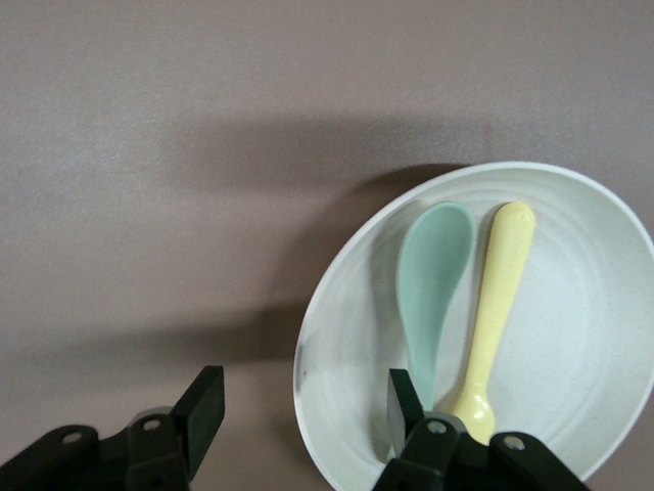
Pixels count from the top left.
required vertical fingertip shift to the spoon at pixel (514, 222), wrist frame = 0.073 m up
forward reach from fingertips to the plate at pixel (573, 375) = 0.069 m
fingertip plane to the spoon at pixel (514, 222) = 0.040 m
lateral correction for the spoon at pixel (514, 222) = right
